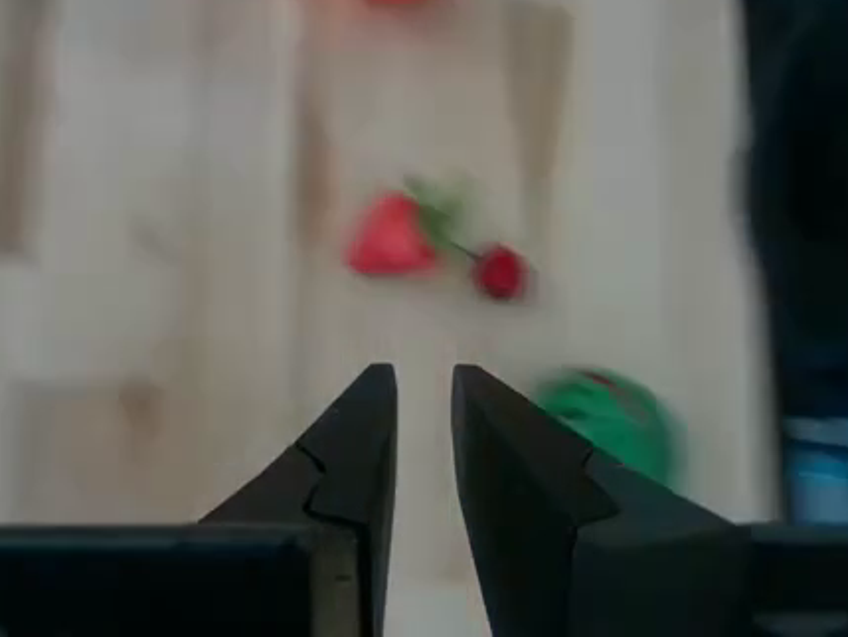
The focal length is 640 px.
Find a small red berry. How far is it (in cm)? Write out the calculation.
Pixel: (501, 270)
Opposite edges: (481, 254), (520, 293)
Span in pixels = sqrt((520 - 481)**2 + (293 - 254)**2) = 55 px
Physical span ~ 2.2 cm
Distance = focal length * physical span / span in pixels = 640 * 2.2 / 55 = 25.6 cm
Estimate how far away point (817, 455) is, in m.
0.305
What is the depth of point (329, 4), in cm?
24.9
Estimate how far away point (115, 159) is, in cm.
21.8
